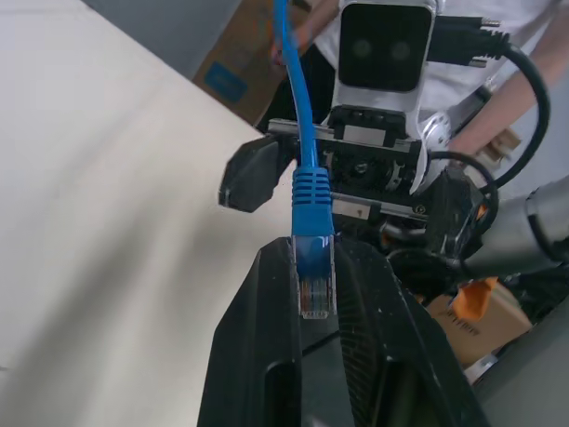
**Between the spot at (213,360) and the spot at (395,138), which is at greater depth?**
The spot at (395,138)

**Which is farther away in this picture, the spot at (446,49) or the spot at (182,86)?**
The spot at (182,86)

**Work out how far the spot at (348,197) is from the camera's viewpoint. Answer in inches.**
7.5 inches

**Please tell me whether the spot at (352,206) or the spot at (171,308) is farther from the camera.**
The spot at (171,308)

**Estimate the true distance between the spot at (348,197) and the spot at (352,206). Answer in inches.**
0.2 inches

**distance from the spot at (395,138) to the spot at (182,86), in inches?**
18.7 inches

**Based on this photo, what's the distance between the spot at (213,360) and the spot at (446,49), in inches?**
7.0 inches

